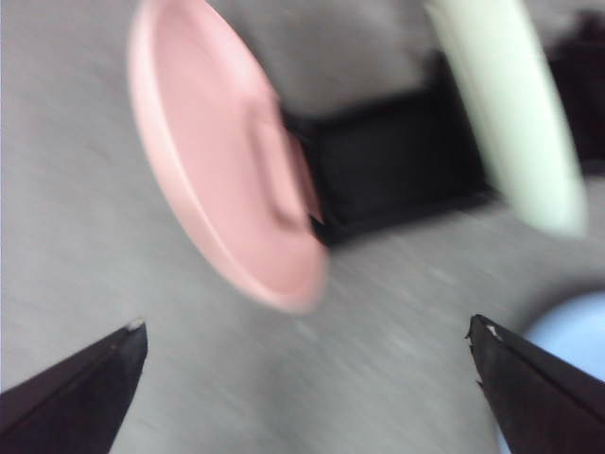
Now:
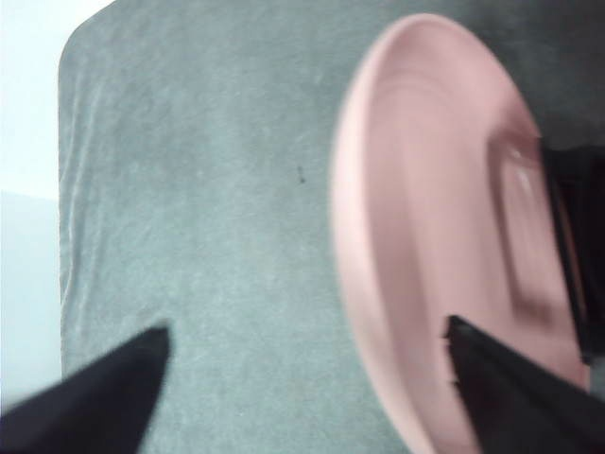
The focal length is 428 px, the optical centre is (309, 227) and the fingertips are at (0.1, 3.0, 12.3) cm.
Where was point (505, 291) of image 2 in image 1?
[264, 208]
